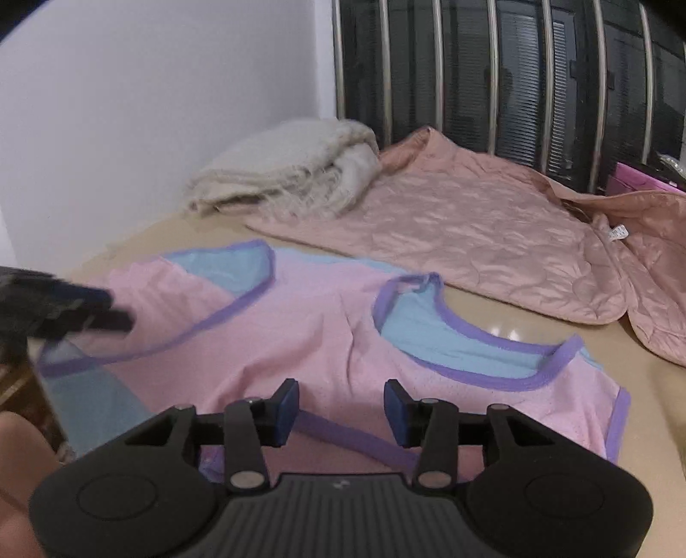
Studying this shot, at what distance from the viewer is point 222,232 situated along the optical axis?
437 millimetres

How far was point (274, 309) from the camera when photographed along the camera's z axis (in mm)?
258

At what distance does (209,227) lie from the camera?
0.462 metres

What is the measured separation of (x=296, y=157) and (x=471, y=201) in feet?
0.984

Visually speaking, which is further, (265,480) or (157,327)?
(157,327)

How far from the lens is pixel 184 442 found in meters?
0.065

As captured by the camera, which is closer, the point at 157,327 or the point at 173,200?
the point at 157,327

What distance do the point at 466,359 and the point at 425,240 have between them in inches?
7.34

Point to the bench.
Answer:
(642, 356)

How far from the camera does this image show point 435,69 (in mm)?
581

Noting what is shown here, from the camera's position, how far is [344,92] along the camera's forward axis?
72.5 centimetres

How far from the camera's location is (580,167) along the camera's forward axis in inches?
23.25

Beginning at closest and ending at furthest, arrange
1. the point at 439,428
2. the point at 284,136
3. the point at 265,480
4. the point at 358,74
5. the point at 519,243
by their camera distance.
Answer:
1. the point at 265,480
2. the point at 439,428
3. the point at 519,243
4. the point at 284,136
5. the point at 358,74

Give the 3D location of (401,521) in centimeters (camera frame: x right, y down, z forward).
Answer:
(1.0, 3.6, 4.6)

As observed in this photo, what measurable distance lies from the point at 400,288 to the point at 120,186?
520 mm

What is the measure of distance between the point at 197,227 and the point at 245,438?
48.3 cm

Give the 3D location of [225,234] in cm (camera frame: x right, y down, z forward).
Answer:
(-16.8, -11.0, 42.8)

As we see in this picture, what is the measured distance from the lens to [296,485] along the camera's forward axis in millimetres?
55
